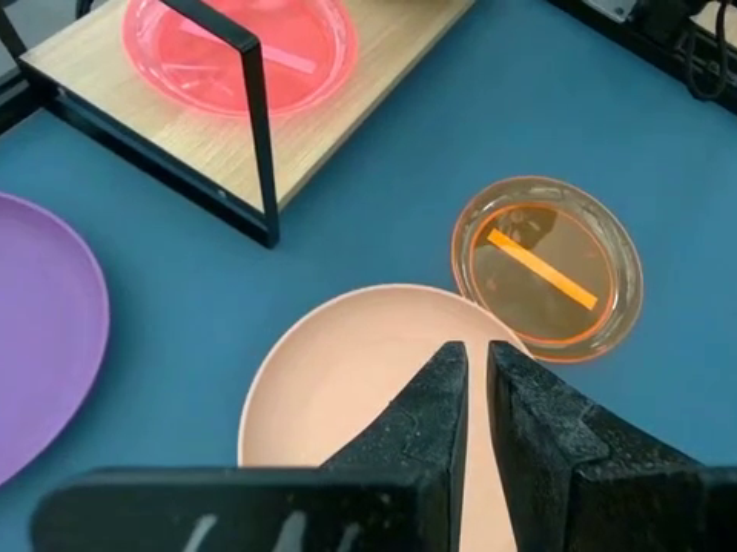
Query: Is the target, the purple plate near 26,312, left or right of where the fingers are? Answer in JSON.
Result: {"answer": "left"}
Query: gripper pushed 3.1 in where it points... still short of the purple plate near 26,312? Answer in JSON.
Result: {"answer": true}
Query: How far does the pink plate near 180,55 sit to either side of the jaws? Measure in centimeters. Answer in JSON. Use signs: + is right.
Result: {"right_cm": -19}
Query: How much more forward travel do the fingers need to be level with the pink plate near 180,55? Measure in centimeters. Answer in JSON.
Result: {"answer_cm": 28}
